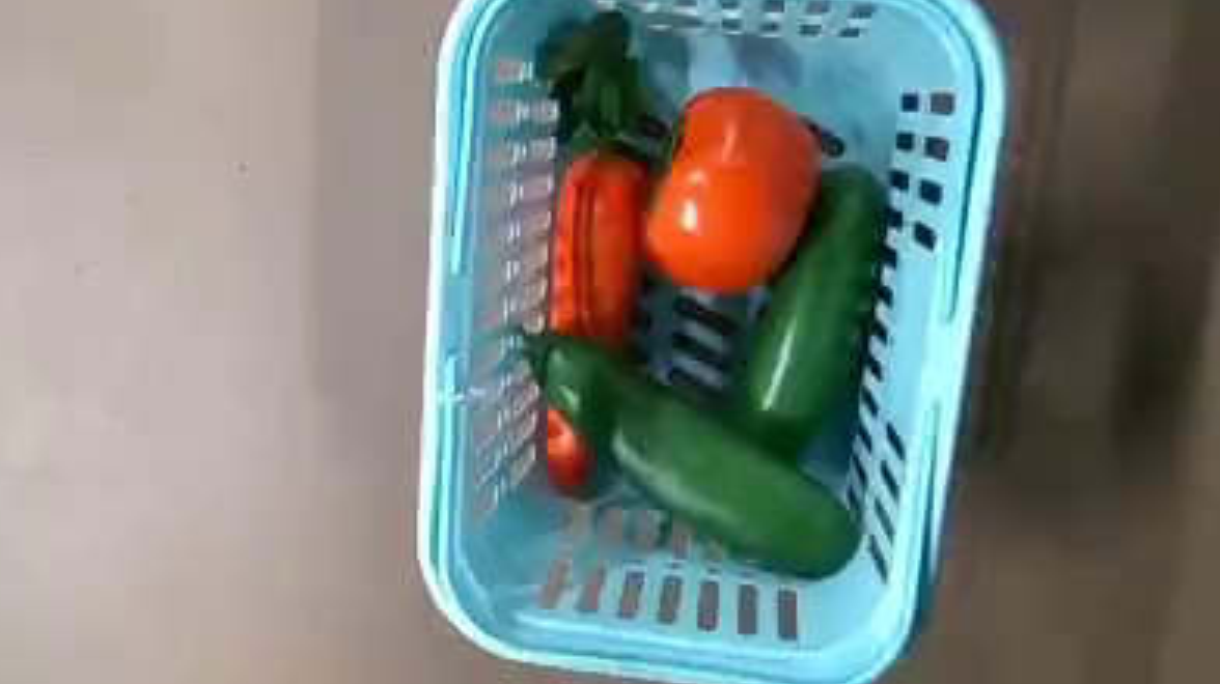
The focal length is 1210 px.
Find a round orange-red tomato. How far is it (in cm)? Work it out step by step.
Pixel: (729, 188)
Endpoints: (699, 290), (771, 98)
Size in pixels = √((771 − 699)² + (290 − 98)²) = 205 px
Actual size ≈ 8.6 cm
Distance = focal length × actual size ÷ size in pixels = 1210 × 8.6 ÷ 205 = 50.8 cm
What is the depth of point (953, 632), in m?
0.612
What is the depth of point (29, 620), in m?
0.693
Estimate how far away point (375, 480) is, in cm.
64.1
